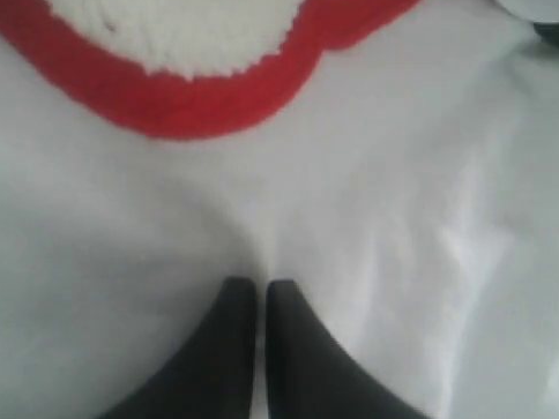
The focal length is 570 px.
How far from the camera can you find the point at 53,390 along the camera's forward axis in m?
0.11

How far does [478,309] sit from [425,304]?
0.089 ft

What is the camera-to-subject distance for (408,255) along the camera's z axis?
159mm

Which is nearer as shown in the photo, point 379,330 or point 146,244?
point 146,244

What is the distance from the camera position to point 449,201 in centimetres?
16.7

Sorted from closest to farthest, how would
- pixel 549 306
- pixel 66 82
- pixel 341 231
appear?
pixel 66 82, pixel 341 231, pixel 549 306

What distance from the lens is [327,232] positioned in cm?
14.3

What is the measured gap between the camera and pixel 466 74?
0.17m

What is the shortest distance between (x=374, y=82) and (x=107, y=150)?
0.234 ft

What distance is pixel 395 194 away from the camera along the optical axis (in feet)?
0.52

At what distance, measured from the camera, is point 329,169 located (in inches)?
5.57

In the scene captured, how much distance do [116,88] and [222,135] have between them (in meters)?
0.03

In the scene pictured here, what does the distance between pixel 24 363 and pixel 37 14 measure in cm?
6.1

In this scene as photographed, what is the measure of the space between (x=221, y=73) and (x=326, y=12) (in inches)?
1.26

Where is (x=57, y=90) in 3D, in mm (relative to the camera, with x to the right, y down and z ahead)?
(-40, -21, 102)

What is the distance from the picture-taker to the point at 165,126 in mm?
112

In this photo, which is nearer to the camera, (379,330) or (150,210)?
(150,210)

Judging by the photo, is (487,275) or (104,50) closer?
(104,50)

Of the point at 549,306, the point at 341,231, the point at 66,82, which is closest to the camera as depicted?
the point at 66,82

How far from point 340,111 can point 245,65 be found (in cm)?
3.1

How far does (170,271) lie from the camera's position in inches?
4.58

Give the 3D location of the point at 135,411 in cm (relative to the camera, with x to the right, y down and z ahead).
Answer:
(-1.9, 2.6, 7.5)

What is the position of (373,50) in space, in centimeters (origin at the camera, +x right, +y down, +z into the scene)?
(2.4, -4.0, 14.3)
